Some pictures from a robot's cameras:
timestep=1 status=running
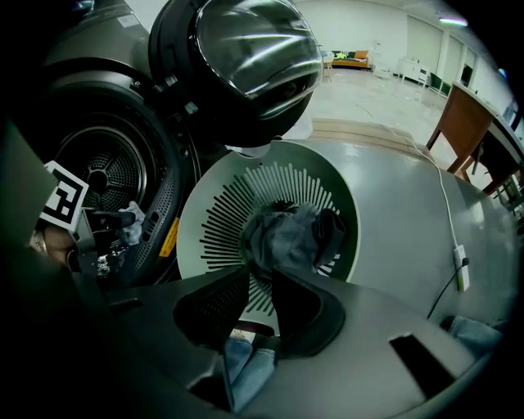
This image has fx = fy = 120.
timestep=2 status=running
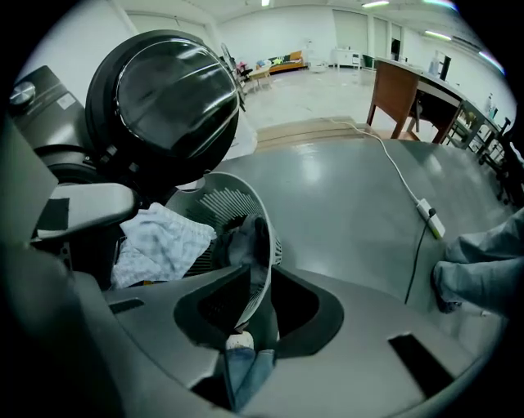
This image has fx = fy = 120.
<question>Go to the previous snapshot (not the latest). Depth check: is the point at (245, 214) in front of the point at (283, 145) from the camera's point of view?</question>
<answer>no</answer>
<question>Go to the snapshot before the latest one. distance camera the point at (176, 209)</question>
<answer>Estimated at 25.6 cm.</answer>
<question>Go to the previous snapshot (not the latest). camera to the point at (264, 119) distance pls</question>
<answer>The camera is 26.8 cm from the point at (264, 119).</answer>
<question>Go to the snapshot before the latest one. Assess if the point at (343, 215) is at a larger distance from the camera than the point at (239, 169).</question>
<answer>no</answer>
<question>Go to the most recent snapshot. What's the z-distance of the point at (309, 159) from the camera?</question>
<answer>Approximately 57.9 cm.</answer>
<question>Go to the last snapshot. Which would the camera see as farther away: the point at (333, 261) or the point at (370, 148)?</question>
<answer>The point at (370, 148) is deeper.</answer>
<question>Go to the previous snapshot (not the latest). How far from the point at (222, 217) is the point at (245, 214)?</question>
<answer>It comes to 10.4 cm.</answer>
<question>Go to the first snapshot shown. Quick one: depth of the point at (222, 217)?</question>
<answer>36.1 cm, roughly.</answer>
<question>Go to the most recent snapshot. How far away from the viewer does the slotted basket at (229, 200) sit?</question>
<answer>It's about 39.5 cm away.</answer>
